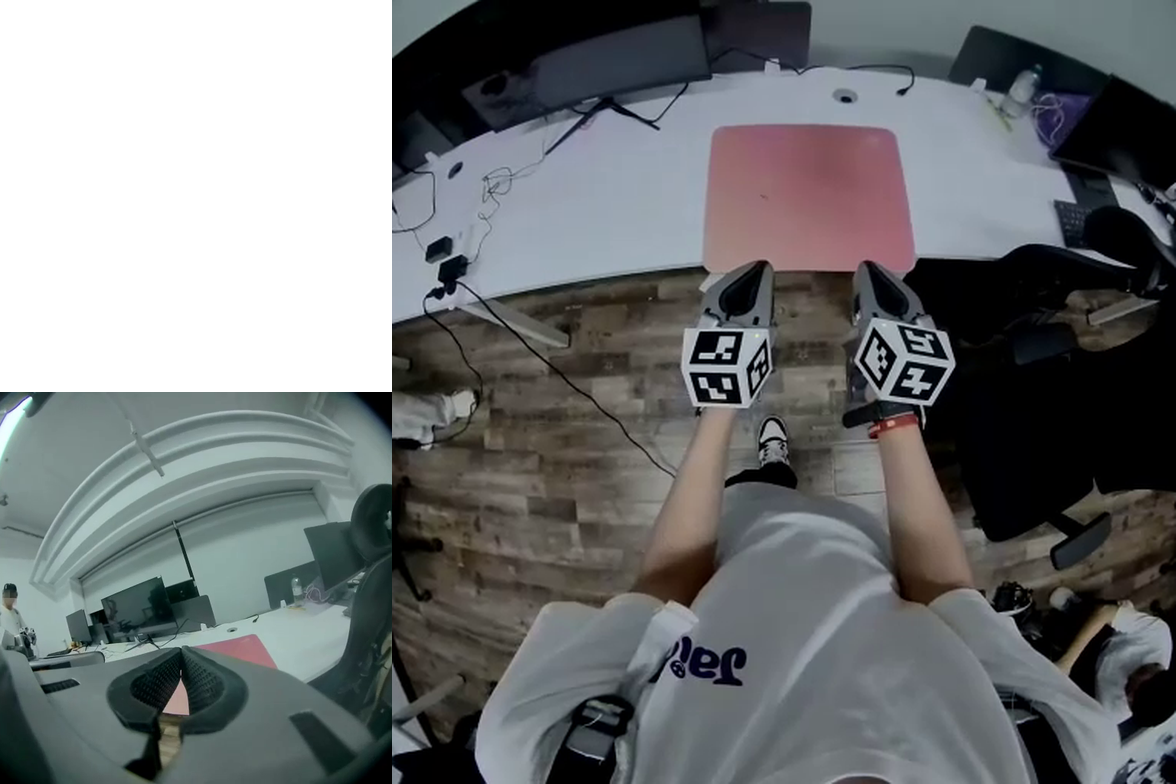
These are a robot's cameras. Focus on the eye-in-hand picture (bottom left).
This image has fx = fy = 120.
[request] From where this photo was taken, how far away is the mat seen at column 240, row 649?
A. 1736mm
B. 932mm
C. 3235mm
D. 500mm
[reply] D. 500mm
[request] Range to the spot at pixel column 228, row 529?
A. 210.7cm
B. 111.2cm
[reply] B. 111.2cm
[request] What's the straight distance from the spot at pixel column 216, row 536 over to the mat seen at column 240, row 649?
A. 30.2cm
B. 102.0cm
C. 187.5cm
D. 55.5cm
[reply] B. 102.0cm
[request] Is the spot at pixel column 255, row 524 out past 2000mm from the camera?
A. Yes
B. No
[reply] B. No
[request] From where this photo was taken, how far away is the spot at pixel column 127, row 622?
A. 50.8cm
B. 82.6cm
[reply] B. 82.6cm
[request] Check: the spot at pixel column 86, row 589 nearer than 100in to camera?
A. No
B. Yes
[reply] B. Yes
